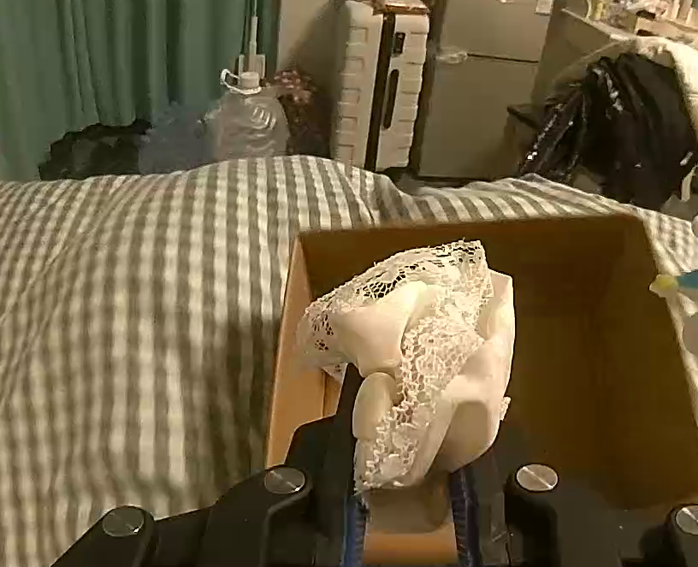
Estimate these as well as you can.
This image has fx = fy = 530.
### Estimate depth: the open cardboard box at x=605, y=345.
1. 18.5 centimeters
2. 33.8 centimeters
3. 10.1 centimeters
2

### Work out how far the open cardboard box at x=605, y=345 is from pixel x=31, y=18.
1. 197.8 centimeters
2. 136.1 centimeters
1

### Not the pixel distance, the real one: how far is the grey checked bedding at x=83, y=311 from pixel x=369, y=417?
1. 17.6 centimeters
2. 5.7 centimeters
3. 10.0 centimeters
4. 31.0 centimeters
4

